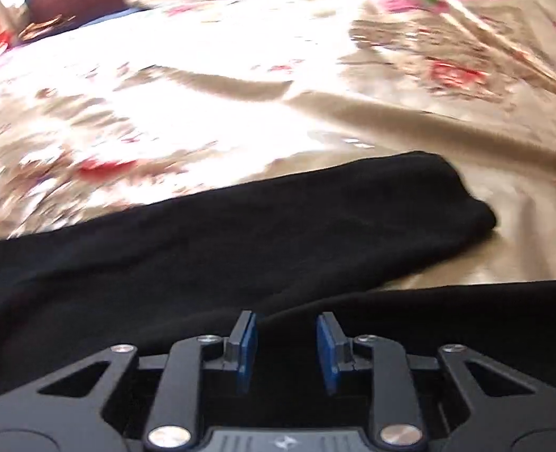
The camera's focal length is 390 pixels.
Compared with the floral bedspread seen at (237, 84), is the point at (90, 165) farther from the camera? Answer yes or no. no
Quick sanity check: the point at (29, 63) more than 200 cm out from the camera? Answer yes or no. no
